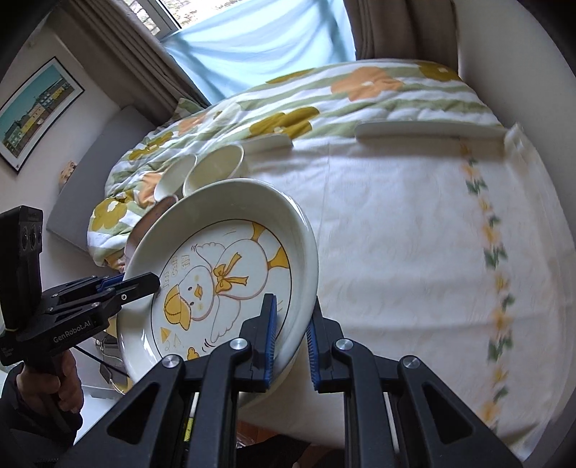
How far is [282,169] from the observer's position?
339 millimetres

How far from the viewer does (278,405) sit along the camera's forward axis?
0.190 m

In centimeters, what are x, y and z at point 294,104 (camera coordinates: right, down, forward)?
(3.0, -57.7, 78.1)

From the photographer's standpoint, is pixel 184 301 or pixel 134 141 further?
pixel 134 141

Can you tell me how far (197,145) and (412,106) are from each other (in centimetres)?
93.6

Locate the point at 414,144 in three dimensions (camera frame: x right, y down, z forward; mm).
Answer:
(191, -151, 267)

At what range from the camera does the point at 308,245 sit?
4.71 inches

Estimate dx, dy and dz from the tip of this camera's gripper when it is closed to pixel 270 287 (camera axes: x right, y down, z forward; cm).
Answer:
(-1.2, -0.9, 1.3)

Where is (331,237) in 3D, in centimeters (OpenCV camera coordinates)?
(5.3, -0.9, 26.1)

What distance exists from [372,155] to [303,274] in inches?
9.90

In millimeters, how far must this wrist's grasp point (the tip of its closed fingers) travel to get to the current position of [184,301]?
97

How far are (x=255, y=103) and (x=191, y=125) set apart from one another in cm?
45.1

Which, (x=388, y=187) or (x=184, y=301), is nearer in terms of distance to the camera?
(x=184, y=301)

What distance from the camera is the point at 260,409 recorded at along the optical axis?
0.193m

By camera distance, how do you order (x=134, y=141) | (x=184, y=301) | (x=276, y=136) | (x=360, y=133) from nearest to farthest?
(x=184, y=301) → (x=360, y=133) → (x=276, y=136) → (x=134, y=141)

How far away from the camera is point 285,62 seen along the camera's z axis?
1064 mm

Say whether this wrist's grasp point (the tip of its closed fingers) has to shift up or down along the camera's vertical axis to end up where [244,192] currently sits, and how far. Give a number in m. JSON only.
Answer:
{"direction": "up", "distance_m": 0.077}

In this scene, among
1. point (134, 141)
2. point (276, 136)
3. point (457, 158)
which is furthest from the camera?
point (134, 141)

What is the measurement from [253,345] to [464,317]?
20.8 cm

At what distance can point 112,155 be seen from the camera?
105.9 centimetres

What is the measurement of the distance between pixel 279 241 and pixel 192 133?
1.167 m

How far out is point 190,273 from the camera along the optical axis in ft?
0.583

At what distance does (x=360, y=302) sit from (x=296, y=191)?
177 millimetres

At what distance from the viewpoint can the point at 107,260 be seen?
0.779m

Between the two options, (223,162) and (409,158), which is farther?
(223,162)

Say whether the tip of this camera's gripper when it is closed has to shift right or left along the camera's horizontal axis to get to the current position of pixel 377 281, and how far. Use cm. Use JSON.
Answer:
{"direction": "right", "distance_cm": 9.4}

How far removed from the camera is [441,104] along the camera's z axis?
0.505m
